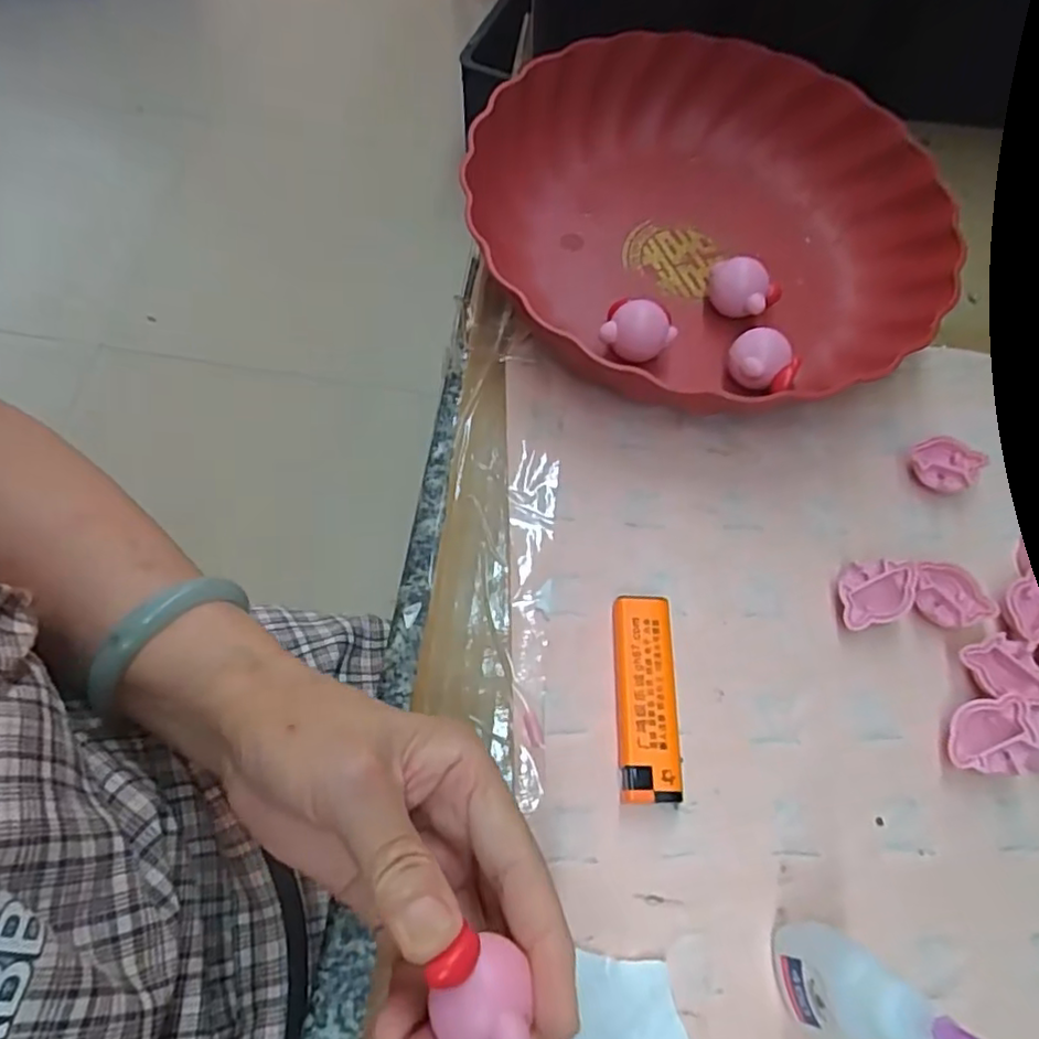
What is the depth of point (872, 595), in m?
0.29
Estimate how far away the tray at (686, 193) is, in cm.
36.1
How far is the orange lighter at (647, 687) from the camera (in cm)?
27.4
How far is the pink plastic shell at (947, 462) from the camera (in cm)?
33.1
